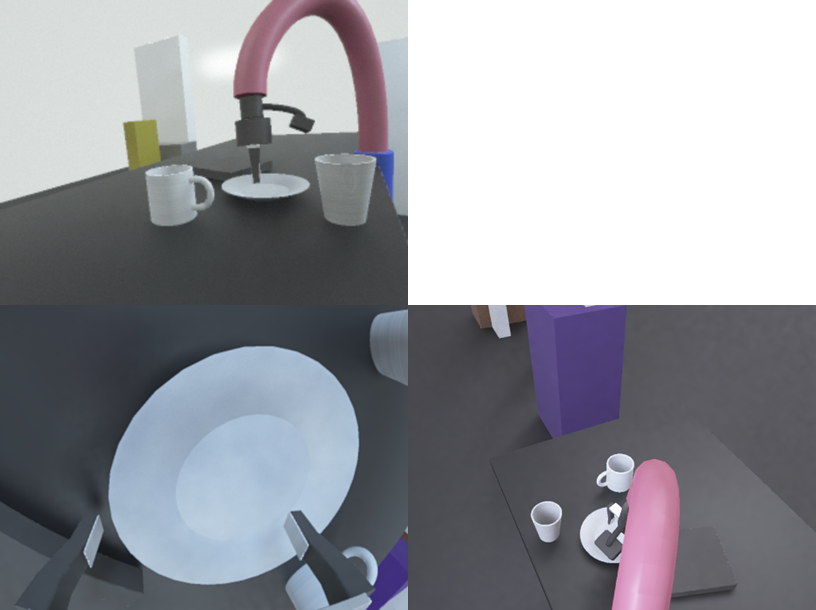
The cup near 405,357 lies at roughly 8.0 cm from the camera.
For the fingers to line up with the cup near 405,357, the hand should shift 12.8 cm right.
